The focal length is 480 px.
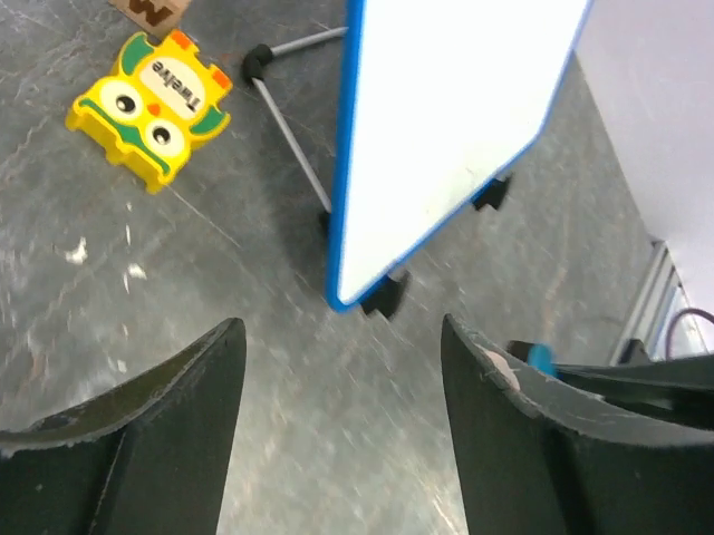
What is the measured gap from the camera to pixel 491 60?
0.262 meters

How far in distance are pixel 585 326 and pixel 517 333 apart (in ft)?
0.418

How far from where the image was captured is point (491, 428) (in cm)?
9.6

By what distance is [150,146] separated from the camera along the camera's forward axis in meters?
0.210

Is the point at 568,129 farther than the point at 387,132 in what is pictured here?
Yes

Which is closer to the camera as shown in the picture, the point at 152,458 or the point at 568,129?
the point at 152,458

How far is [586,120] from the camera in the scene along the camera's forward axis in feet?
1.897

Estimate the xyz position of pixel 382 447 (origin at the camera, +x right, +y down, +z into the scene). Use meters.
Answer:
(0.015, 0.110, 0.293)

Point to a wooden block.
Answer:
[152,12]

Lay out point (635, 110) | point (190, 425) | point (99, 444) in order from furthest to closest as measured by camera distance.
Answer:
point (635, 110)
point (190, 425)
point (99, 444)

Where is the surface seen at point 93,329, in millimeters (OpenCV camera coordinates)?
(-111, 26, 200)

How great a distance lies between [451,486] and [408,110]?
24.9cm

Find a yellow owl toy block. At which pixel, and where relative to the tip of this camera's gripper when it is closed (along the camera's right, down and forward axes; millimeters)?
[152,106], offset (-87, -91, 65)

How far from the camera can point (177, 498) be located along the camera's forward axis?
0.288ft

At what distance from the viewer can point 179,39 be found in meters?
0.227

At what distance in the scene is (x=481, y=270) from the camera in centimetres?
38.9

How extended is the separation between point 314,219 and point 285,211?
0.066 ft

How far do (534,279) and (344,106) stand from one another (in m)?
0.320

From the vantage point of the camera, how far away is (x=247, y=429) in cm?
23.8
